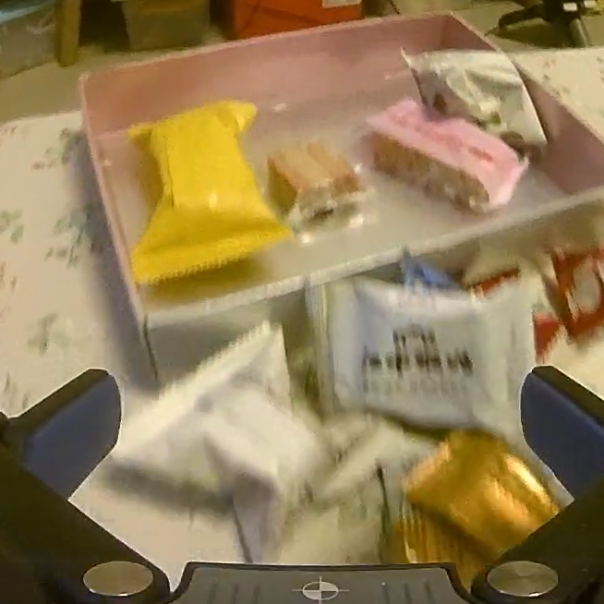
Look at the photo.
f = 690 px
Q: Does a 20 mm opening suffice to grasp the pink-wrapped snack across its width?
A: No.
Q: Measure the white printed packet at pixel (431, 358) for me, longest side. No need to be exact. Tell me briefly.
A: Around 81 mm long.
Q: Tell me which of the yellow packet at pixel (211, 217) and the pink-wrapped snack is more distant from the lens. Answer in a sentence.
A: The pink-wrapped snack is deeper.
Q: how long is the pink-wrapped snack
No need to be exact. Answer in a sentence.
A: I'd put the pink-wrapped snack at 88 mm.
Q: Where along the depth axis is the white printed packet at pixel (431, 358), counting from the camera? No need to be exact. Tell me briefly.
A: Roughly 240 mm from the viewpoint.
